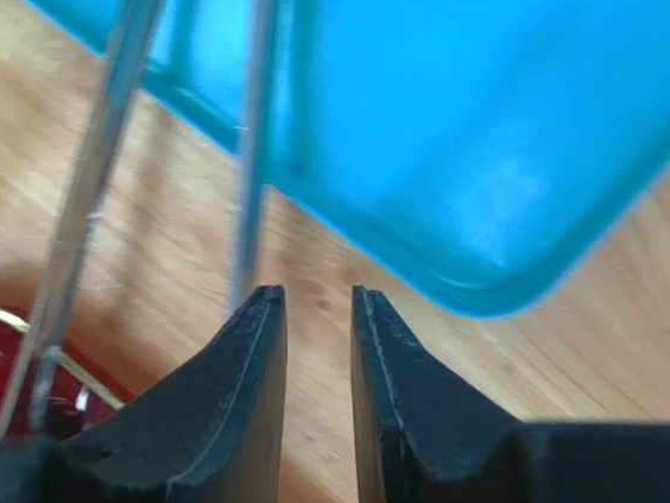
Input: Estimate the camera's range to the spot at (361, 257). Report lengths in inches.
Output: I'd estimate 8.6 inches.
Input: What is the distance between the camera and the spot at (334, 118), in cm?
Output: 20.6 centimeters or so.
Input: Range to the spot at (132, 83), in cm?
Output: About 20.6 centimeters.
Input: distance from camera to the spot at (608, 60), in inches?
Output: 7.8 inches.
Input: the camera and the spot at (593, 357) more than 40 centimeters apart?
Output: no
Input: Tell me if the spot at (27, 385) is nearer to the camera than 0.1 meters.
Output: no
